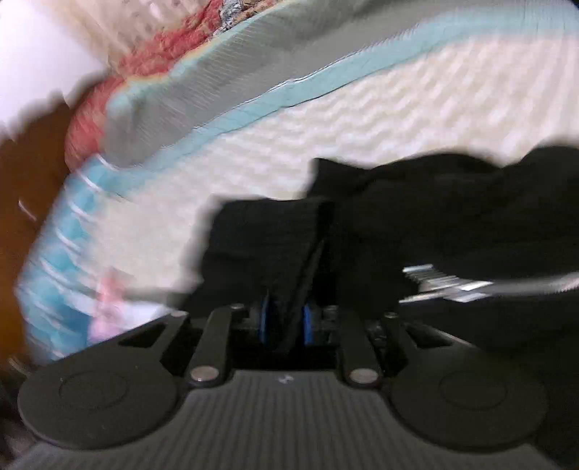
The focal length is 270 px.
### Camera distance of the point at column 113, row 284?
45.7 cm

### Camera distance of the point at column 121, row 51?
105.0 cm

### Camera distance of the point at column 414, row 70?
27.0 cm

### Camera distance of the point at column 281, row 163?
32.6 cm

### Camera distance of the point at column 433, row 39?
26.7 cm

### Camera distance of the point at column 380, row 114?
27.1 cm

